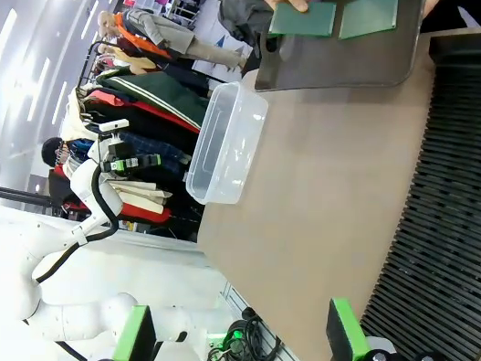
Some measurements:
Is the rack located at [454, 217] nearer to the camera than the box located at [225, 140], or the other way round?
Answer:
the rack
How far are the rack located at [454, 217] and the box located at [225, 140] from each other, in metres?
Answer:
0.566 m
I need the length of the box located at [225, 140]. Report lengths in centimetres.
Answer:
30.1 cm
